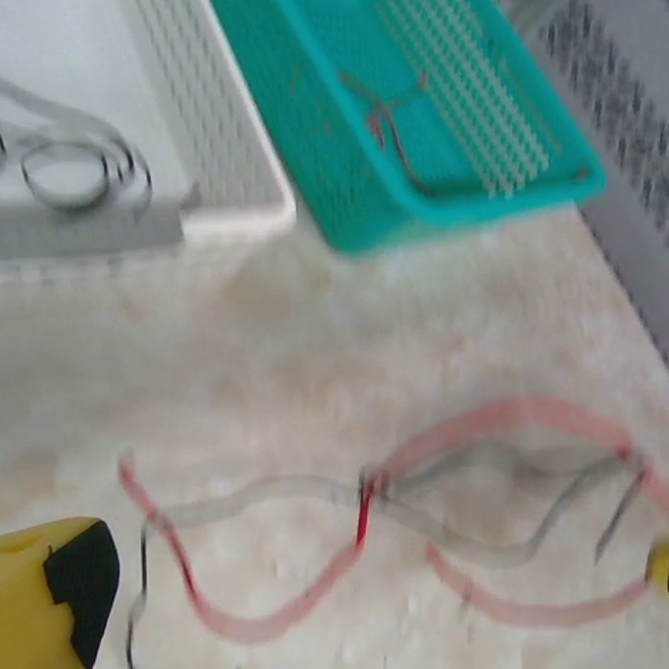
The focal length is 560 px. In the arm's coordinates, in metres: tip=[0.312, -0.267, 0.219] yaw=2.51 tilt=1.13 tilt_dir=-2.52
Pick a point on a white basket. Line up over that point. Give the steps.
White basket: at (148, 64)
Going straight down, the gripper lands at: (121, 641)
Error right in the image ~ -0.075 m (measured parallel to the ground, though from here the point appears right of the landing spot)
Error up in the image ~ 0.337 m
Image right, in the arm's axes = (cos(yaw), sin(yaw)) = (cos(2.51), sin(2.51)) = (-0.807, 0.590)
Image up, in the arm's axes = (-sin(yaw), cos(yaw)) = (-0.590, -0.807)
Move = error right * image right + error up * image up = -0.075 * (-0.807, 0.590) + 0.337 * (-0.590, -0.807) = (-0.138, -0.316) m
New position = tip + move = (0.312, -0.267) + (-0.138, -0.316) = (0.174, -0.583) m
Distance to move = sqrt((-0.138)**2 + (-0.316)**2) = 0.345 m
Lined up before the move (within 0.02 m)? 0.345 >= 0.02, so no
